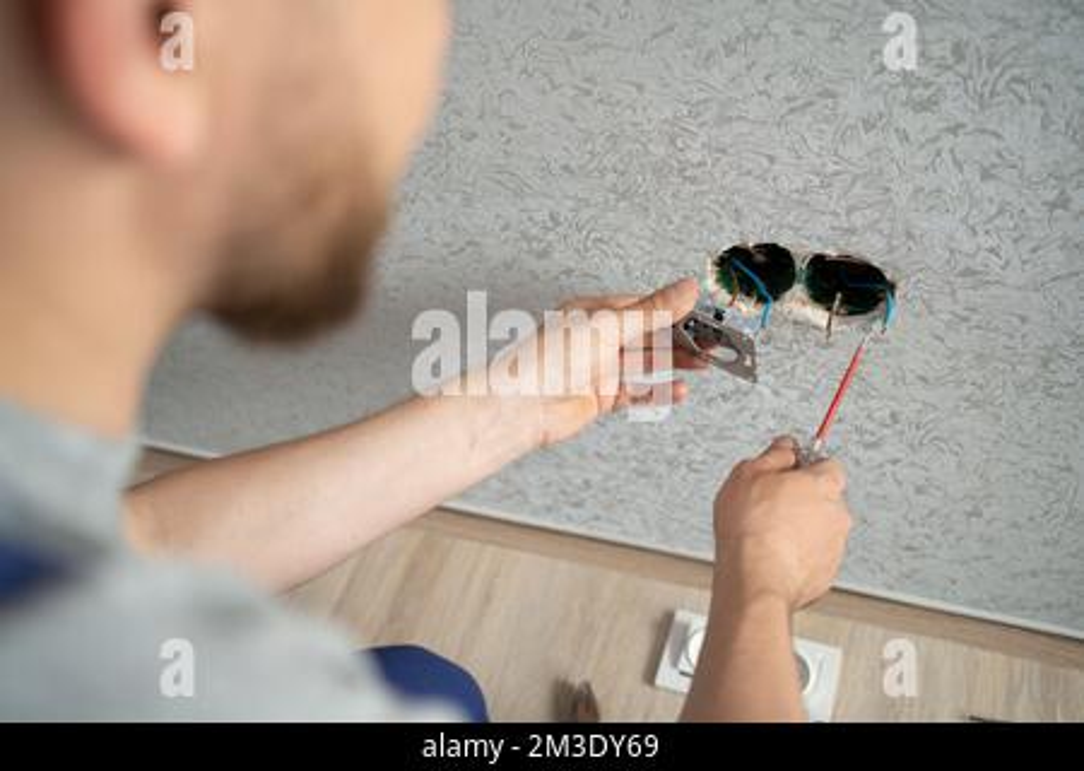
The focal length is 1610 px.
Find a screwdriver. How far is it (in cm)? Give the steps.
Location: (837, 403)
Opposite edges: (805, 463), (870, 333)
Apparent size = √((870 - 805)² + (463 - 333)²) = 145 px
Actual size ≈ 9.5 cm
Depth = focal length × actual size / apparent size = 1610 × 9.5 / 145 = 105.5 cm
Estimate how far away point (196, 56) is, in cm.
69.6
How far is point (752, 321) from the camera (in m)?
1.064
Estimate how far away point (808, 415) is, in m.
1.134
